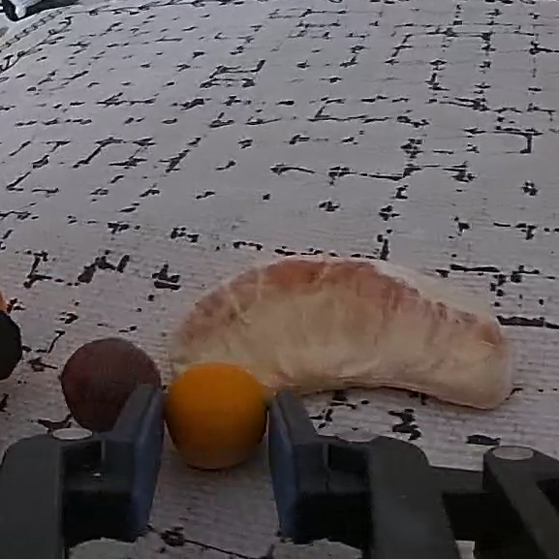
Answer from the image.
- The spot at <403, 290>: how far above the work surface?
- about 0.6 in
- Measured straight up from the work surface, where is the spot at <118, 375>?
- about 1.0 in
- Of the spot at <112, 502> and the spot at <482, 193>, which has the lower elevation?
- the spot at <482, 193>
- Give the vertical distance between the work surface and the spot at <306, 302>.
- about 0.6 in
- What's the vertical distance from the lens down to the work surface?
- about 5.4 in
